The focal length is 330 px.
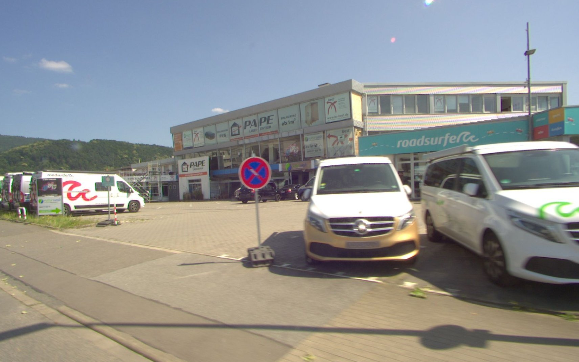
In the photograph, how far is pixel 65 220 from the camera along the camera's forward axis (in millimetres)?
13787

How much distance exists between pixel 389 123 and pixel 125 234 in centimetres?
2906

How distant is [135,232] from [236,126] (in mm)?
32050

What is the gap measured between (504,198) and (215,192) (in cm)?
4390

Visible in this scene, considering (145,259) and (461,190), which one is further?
(145,259)

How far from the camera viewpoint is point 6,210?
22.2m

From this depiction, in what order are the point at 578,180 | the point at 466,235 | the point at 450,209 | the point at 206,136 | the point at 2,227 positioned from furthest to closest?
1. the point at 206,136
2. the point at 2,227
3. the point at 450,209
4. the point at 466,235
5. the point at 578,180

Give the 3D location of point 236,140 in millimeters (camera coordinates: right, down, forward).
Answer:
(-6777, -4919, 42410)

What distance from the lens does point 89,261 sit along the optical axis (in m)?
7.18

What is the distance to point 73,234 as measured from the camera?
11.5m

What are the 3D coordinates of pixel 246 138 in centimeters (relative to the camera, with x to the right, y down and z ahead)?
(-529, -499, 4128)

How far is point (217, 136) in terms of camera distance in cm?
4460

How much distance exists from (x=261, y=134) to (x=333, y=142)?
984 centimetres

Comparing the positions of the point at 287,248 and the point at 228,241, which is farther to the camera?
the point at 228,241

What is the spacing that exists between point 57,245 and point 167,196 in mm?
42609

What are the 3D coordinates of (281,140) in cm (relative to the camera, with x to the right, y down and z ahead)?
(-101, -476, 4075)

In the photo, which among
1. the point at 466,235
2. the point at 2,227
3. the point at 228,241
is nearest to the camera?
the point at 466,235

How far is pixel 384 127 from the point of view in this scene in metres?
34.2

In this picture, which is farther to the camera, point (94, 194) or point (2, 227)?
point (94, 194)

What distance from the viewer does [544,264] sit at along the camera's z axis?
3774 millimetres

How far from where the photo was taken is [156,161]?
5677 centimetres

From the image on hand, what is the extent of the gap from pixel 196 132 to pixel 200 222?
35.9 metres

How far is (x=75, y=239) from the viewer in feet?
33.3
